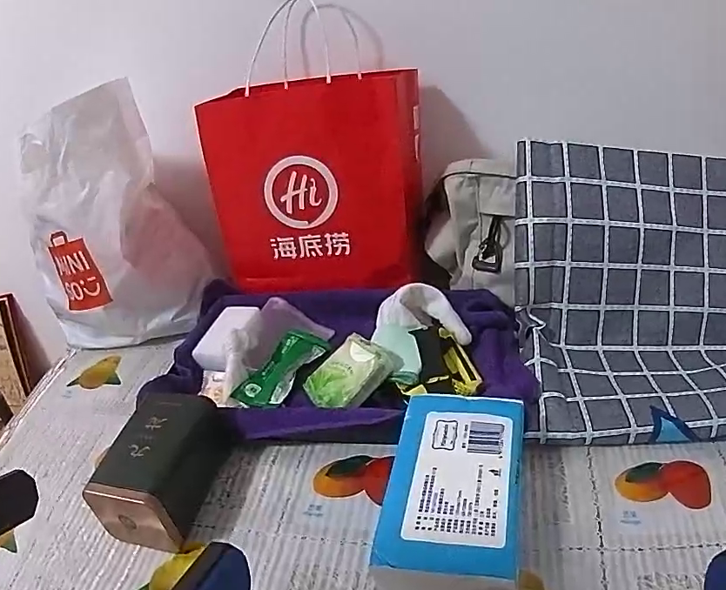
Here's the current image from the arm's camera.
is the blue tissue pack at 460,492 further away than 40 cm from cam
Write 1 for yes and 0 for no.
0

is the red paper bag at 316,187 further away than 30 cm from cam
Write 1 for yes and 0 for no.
1

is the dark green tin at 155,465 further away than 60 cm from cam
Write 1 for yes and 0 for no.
0

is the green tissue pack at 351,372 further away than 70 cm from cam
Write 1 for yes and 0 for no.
0

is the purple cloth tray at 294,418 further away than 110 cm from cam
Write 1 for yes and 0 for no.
0

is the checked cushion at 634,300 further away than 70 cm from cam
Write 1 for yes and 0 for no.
0

